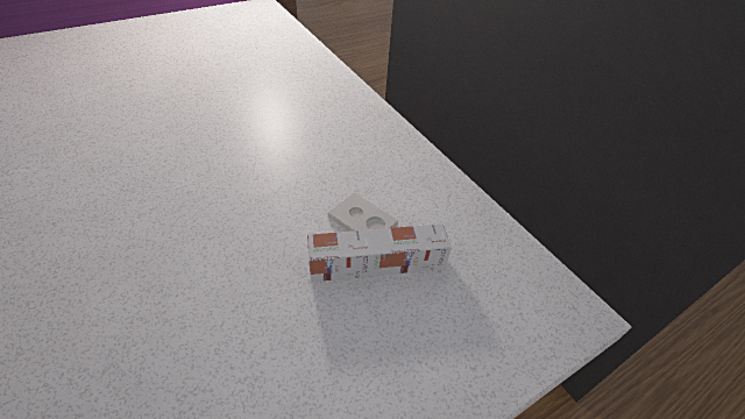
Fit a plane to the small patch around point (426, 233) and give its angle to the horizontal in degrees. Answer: around 0°
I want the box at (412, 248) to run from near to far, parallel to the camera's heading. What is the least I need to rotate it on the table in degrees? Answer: around 78°
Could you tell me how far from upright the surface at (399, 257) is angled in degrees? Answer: around 2°
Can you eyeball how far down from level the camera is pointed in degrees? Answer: around 46°
